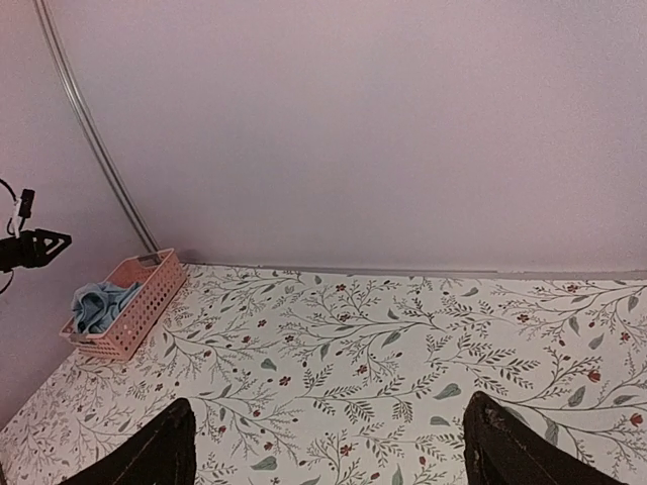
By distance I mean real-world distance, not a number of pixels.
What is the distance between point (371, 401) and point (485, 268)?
0.276 meters

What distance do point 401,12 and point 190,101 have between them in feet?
1.345

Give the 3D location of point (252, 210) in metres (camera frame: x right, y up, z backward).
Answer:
(-0.144, 0.059, -0.666)

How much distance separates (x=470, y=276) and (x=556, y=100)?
28.3 centimetres

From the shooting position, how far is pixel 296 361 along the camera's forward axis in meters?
0.468

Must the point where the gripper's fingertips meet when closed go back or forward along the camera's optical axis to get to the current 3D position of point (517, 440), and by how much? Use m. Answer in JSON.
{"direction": "back", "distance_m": 0.031}

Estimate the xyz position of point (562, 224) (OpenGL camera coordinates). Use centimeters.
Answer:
(33.1, 2.2, -40.3)

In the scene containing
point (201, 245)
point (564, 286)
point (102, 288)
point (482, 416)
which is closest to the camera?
point (482, 416)

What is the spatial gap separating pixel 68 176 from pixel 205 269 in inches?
18.18

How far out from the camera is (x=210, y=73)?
1.696ft

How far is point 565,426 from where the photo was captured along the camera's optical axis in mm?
253

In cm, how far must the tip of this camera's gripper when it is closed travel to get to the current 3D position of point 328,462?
29.4

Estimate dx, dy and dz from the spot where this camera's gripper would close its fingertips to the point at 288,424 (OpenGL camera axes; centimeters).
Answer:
(-4.6, -17.2, -28.4)

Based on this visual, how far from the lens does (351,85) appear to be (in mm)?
435

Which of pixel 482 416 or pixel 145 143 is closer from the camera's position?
pixel 482 416

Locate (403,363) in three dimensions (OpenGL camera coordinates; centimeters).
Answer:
(9.8, -15.4, -40.7)

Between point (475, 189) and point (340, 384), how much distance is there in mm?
315

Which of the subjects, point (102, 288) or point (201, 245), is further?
point (201, 245)

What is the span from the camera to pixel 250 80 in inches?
19.49

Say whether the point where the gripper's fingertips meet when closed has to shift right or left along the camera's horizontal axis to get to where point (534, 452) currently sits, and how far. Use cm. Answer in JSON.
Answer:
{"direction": "right", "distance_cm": 4.5}

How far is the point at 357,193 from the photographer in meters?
0.534

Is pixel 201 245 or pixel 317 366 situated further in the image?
pixel 201 245

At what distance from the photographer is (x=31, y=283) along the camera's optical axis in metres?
0.632

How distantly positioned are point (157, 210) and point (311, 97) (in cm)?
57.0

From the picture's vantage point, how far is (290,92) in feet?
1.573

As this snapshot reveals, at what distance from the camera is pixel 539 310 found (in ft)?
1.279

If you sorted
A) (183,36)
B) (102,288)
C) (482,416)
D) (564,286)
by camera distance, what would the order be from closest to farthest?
(482,416) < (564,286) < (183,36) < (102,288)
